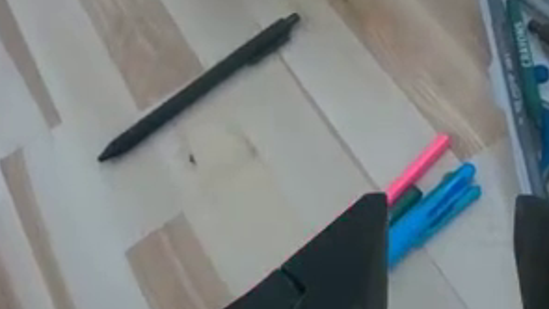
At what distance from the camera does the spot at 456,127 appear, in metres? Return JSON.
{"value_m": 0.325}

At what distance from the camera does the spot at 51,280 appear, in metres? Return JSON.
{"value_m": 0.363}

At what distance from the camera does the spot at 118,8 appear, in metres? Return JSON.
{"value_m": 0.430}

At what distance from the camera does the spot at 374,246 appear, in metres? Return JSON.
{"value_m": 0.083}

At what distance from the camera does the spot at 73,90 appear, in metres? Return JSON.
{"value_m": 0.412}

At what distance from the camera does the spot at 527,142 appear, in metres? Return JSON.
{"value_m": 0.287}

